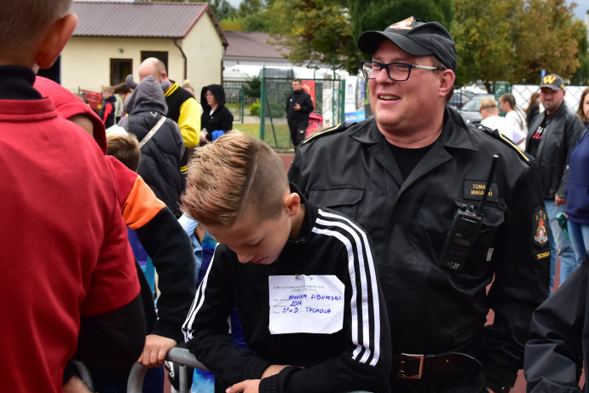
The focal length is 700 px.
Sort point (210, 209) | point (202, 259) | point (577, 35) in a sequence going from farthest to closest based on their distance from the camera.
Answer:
point (577, 35) → point (202, 259) → point (210, 209)

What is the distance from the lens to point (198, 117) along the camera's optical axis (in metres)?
7.63

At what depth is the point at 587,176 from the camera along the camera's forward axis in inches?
239

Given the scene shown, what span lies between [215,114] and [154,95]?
4353 millimetres

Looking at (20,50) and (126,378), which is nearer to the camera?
(20,50)

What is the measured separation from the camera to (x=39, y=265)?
3.62ft

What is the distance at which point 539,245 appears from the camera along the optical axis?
2583 millimetres

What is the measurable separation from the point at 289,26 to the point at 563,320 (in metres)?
33.4

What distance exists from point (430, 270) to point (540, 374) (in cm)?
55

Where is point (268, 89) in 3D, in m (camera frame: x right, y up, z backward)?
(-0.81, 3.33, -21.53)

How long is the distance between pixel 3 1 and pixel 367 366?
52.4 inches

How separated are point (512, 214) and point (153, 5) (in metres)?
45.0

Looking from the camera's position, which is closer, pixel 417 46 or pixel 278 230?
pixel 278 230

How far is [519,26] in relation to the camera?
40.8m

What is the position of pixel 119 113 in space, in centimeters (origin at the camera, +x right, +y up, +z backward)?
(-496, 236, -2004)

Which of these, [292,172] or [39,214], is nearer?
[39,214]

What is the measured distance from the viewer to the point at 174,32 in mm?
40234

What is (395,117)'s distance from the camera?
2.60m

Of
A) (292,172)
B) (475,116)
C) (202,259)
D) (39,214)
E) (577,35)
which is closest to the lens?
(39,214)

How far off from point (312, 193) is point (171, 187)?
3.42 metres

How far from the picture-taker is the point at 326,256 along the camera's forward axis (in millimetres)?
2012

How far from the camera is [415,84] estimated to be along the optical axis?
259cm

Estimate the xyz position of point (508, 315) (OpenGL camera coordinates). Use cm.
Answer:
(79, -44, -256)
